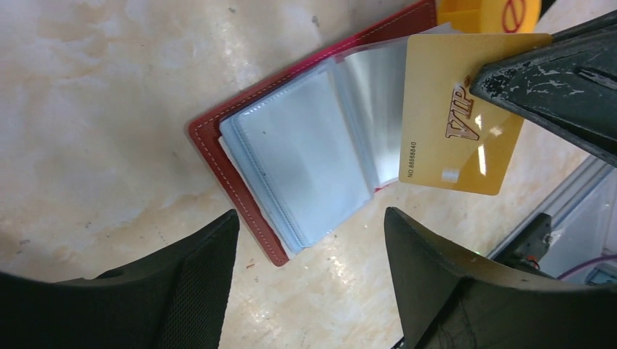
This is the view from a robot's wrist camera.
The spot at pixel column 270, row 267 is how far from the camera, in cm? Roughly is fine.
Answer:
Approx. 20 centimetres
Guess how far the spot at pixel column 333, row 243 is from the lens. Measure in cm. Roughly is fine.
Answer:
Approx. 22 centimetres
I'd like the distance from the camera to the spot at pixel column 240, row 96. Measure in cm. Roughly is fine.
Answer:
Approx. 16 centimetres
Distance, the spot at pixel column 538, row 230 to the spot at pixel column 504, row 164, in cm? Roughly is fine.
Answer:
Approx. 30 centimetres
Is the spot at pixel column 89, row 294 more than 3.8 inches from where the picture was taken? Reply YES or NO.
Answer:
NO
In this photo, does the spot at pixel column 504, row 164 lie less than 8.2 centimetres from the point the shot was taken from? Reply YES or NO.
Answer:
NO
